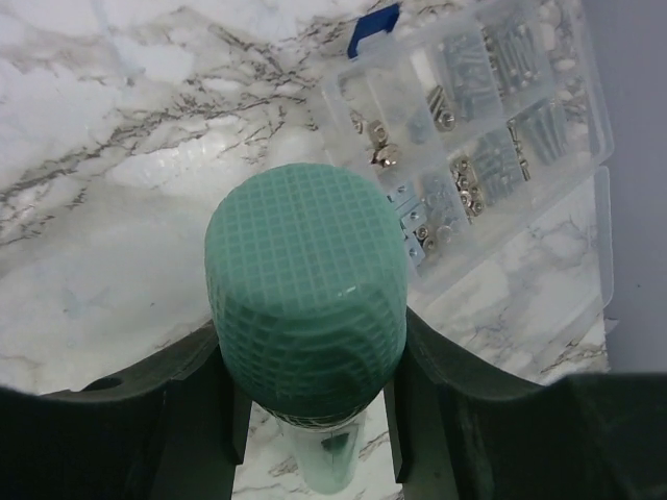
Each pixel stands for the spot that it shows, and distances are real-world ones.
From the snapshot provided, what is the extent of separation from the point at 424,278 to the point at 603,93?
0.24 m

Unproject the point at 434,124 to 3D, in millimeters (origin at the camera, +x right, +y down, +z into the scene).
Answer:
(64, -83, 266)

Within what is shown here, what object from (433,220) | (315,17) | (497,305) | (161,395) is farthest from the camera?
(497,305)

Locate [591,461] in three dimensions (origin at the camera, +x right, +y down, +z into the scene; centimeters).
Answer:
(2.0, 1.6, 3.1)

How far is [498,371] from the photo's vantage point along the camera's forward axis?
0.259ft

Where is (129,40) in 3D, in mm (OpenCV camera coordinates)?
(-96, -98, 188)

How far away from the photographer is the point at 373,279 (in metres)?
0.07

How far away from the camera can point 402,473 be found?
0.323 ft

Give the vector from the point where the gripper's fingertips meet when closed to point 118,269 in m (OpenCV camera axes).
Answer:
(-0.099, -0.011, 0.047)

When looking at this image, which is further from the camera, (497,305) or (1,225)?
(497,305)

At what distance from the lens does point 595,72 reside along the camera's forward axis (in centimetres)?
34.6

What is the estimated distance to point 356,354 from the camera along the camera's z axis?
7.1cm

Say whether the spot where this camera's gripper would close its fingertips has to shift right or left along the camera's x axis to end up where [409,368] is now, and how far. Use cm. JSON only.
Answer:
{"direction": "right", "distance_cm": 2.2}

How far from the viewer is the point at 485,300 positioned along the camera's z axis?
31.0 centimetres

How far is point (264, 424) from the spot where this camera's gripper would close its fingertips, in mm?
126

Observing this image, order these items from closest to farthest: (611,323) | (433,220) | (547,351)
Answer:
(433,220) < (547,351) < (611,323)

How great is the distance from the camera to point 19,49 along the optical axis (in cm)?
17.0

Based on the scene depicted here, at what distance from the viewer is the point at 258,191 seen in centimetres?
7.6

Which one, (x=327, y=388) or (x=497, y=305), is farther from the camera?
(x=497, y=305)

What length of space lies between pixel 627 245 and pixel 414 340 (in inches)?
15.17

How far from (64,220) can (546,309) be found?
349mm

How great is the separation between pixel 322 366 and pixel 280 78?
0.19 m

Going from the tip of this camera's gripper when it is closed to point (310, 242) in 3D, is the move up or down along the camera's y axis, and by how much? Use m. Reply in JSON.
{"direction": "up", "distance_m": 0.021}

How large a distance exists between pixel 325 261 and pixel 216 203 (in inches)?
6.35

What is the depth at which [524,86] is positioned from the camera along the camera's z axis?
0.30 metres

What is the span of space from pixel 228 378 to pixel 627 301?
44.2 cm

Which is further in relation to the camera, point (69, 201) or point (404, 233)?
point (404, 233)
